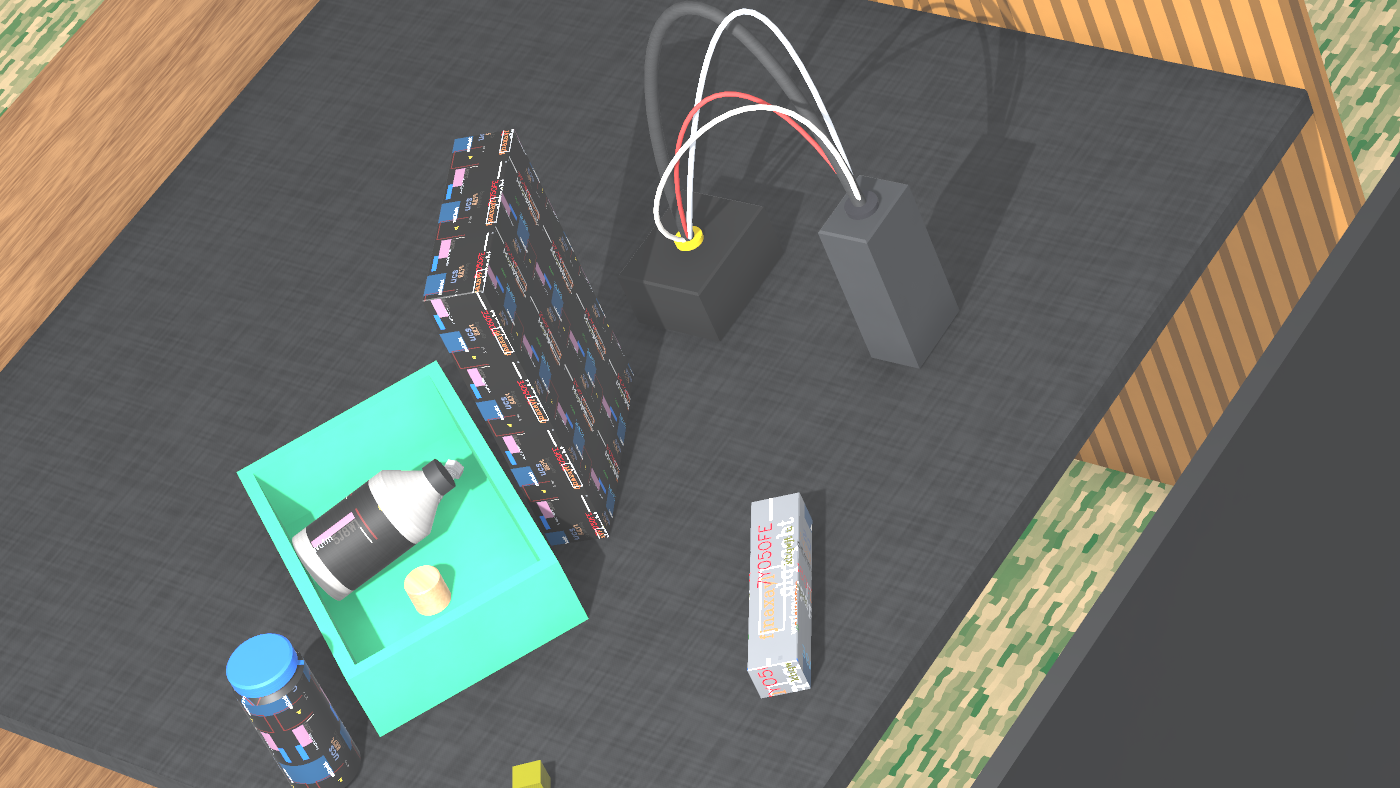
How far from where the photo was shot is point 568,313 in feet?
12.08

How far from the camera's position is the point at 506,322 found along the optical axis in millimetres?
3531

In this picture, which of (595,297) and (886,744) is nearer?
(595,297)

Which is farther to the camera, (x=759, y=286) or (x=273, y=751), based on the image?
(x=759, y=286)

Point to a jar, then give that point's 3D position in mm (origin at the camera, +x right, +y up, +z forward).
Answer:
(292, 713), at (-331, -259, 3518)

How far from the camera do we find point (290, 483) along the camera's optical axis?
12.495 feet

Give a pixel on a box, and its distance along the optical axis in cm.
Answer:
(529, 337), 357.9 cm

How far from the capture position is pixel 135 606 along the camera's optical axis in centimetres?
383.0

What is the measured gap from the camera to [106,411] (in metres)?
4.03

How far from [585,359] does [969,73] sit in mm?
500

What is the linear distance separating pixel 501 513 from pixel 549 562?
0.575 ft

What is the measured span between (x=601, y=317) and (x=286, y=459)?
304 mm

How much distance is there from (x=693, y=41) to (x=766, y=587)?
758 mm

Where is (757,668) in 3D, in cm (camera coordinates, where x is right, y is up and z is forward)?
(4.6, -22.1, 348.7)

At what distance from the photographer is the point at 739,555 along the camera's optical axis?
3.63m

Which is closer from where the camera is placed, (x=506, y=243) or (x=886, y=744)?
(x=506, y=243)

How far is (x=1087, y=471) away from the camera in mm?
4471

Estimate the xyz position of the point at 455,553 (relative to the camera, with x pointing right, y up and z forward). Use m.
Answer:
(-0.211, -0.138, 3.740)

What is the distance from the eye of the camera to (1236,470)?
11.151ft
